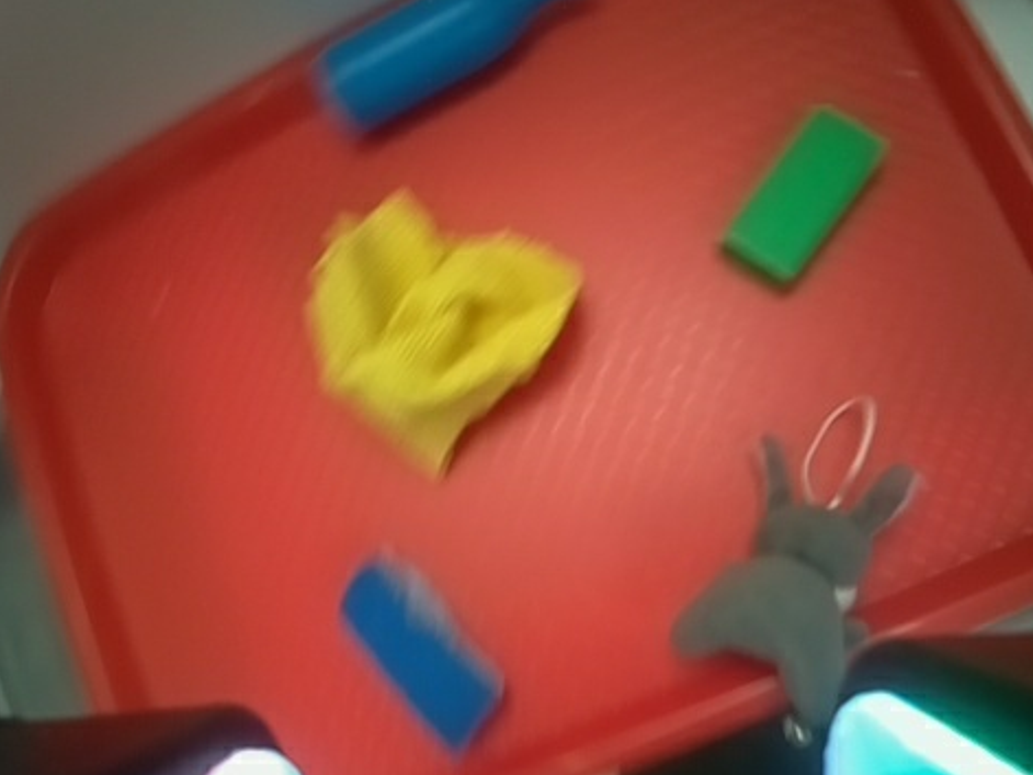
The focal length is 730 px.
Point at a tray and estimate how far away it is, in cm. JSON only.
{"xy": [211, 499], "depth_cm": 29.9}
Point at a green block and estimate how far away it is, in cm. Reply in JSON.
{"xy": [832, 154], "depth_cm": 25.4}
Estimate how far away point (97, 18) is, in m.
0.255
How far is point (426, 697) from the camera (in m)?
0.261
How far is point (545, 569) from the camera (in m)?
0.271
